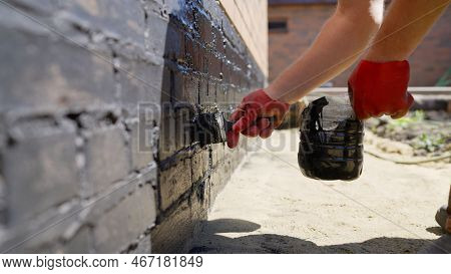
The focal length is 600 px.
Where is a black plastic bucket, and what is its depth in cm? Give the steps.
Pixel: (331, 141)
Opposite edges: (328, 97), (333, 179)
Apparent span = √((333 − 328)² + (179 − 97)²) = 82 px
True span ≈ 16.5 cm
Depth = focal length × true span / apparent span = 600 × 16.5 / 82 = 120.7 cm
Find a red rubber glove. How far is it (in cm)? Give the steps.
Pixel: (380, 89)
Opposite edges: (349, 93), (407, 84)
Apparent span = √((407 − 349)² + (93 − 84)²) = 59 px
True span ≈ 11.0 cm
Depth = focal length × true span / apparent span = 600 × 11.0 / 59 = 111.9 cm
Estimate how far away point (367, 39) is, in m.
1.170
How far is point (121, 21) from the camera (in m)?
0.806
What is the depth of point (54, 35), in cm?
69.2
